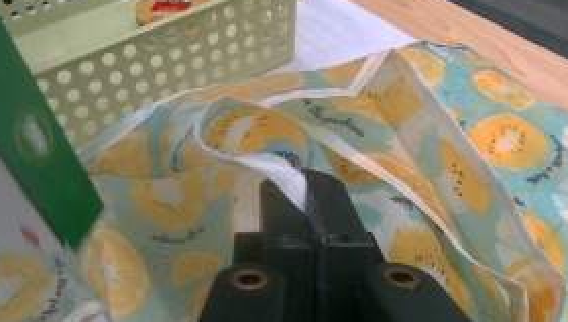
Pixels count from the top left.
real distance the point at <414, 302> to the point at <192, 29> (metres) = 0.279
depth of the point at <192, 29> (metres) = 0.308
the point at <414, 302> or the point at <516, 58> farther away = point at <516, 58>
